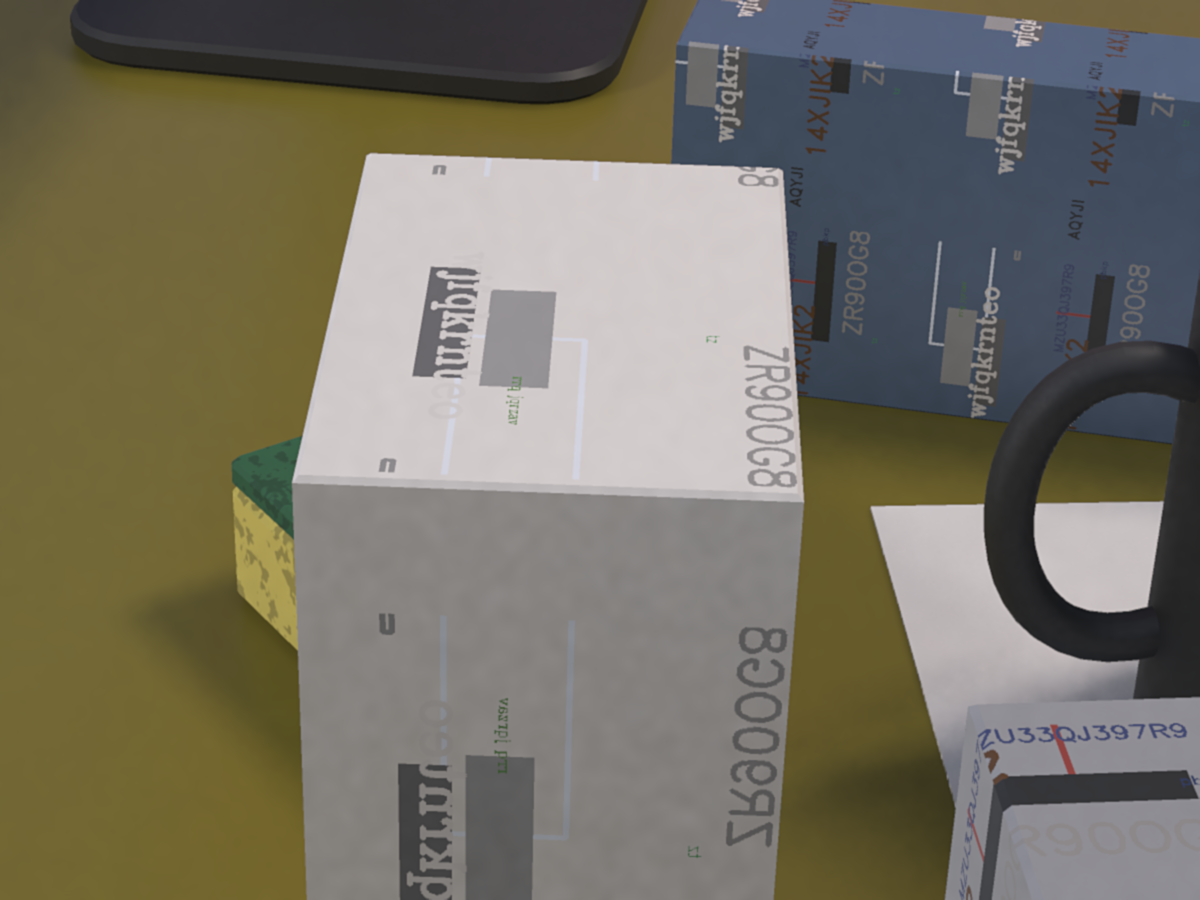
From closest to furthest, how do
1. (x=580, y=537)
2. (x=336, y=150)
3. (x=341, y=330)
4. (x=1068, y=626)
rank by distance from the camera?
(x=580, y=537)
(x=341, y=330)
(x=1068, y=626)
(x=336, y=150)

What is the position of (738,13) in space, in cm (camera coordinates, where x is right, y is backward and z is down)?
(3.3, -66.2, -10.3)

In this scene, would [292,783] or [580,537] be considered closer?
[580,537]

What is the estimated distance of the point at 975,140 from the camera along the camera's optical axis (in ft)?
2.11

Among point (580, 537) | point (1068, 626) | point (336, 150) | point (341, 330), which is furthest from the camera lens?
point (336, 150)

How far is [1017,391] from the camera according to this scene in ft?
2.21

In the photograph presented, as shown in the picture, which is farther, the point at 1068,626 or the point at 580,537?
the point at 1068,626

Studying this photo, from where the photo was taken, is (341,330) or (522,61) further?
(522,61)

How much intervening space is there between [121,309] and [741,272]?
338 millimetres

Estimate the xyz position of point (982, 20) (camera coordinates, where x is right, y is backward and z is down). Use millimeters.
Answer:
(90, -663, -101)

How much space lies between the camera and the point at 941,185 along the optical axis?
0.65 metres

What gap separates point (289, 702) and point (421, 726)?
201 millimetres

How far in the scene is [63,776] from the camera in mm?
554

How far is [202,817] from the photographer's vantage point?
1.787 ft

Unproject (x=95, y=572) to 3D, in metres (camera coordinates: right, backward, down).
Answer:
(-0.110, -0.616, 0.027)

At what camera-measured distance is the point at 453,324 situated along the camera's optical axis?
0.40 metres

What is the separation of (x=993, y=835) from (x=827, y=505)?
36.8cm

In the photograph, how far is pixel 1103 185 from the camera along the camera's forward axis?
0.64 meters

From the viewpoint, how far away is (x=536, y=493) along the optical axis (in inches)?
14.20

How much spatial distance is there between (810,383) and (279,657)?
0.16m

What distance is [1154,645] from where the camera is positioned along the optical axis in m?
0.56

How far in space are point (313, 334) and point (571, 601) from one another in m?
0.35

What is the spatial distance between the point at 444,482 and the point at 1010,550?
8.19 inches
